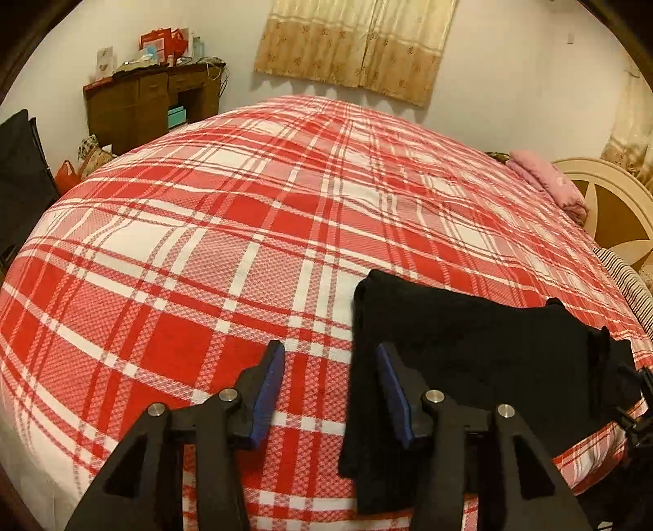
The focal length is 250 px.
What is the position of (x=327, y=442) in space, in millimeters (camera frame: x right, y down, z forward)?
(-1, 73, 98)

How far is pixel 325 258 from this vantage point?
17.6 centimetres

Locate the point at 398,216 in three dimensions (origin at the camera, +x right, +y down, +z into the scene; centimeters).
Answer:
(7.8, -7.3, 26.8)

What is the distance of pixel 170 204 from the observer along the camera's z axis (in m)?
0.165

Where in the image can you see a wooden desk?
(143,106)

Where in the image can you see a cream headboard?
[612,213]

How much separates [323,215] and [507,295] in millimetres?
212

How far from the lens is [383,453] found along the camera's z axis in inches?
3.62

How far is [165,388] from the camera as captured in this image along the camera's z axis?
8.9 cm

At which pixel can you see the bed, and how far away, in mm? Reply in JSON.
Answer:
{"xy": [203, 244], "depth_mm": 148}

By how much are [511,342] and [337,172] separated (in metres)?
0.274

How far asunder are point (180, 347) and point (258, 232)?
0.325 feet

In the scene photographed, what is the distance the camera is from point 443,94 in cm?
157.3

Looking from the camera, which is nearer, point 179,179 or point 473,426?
point 473,426

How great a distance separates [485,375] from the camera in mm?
134

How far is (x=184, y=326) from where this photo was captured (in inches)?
4.35

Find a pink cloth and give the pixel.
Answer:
(547, 179)

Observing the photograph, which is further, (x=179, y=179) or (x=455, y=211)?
(x=455, y=211)

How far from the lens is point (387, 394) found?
0.299ft

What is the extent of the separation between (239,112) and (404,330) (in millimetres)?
554

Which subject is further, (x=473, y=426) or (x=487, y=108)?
(x=487, y=108)
